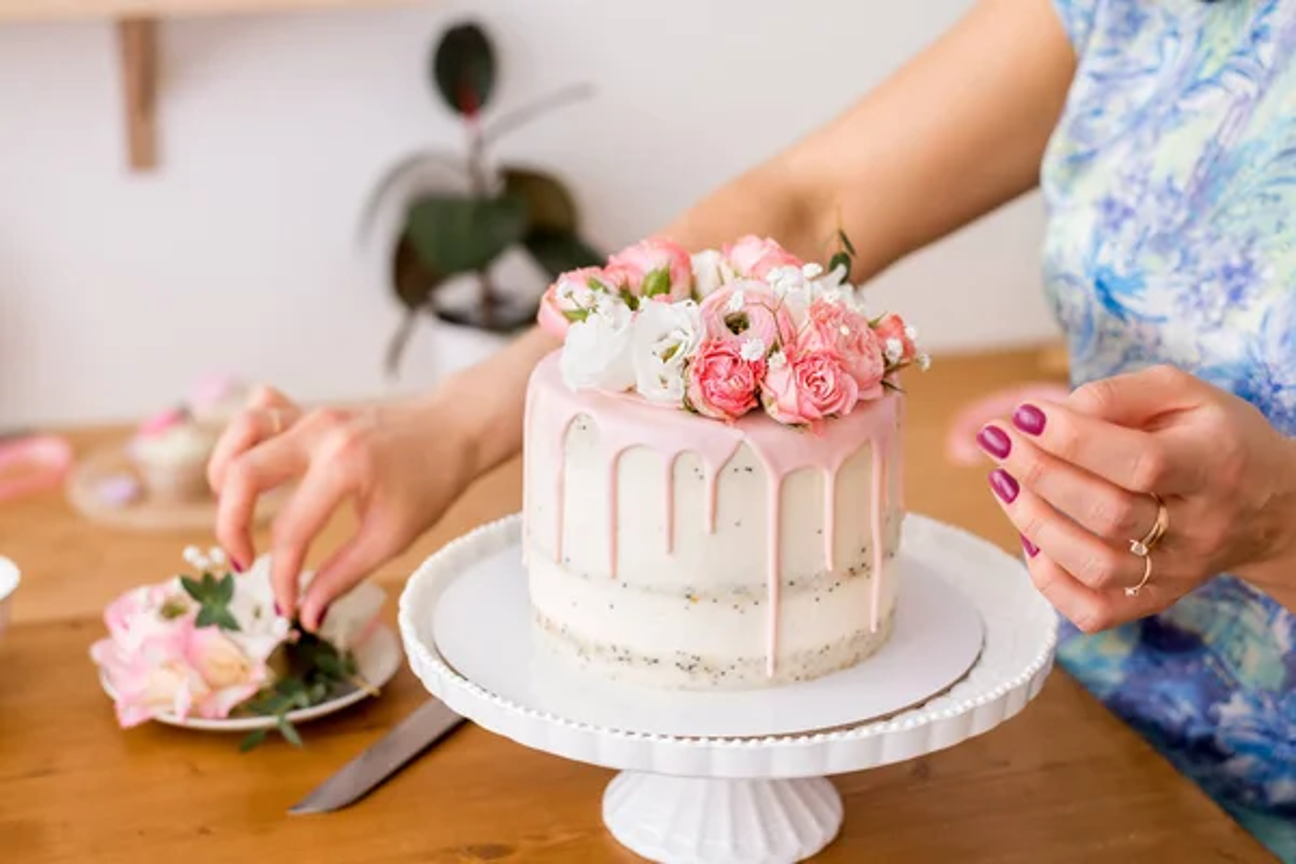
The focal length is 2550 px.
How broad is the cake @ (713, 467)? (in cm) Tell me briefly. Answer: Maybe 15.9cm.
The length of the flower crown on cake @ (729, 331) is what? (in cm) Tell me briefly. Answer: Approximately 16.6cm.
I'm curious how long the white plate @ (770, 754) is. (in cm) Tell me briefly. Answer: 26.3cm or so.
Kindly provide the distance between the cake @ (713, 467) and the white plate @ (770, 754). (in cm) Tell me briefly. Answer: Close to 12.3cm.
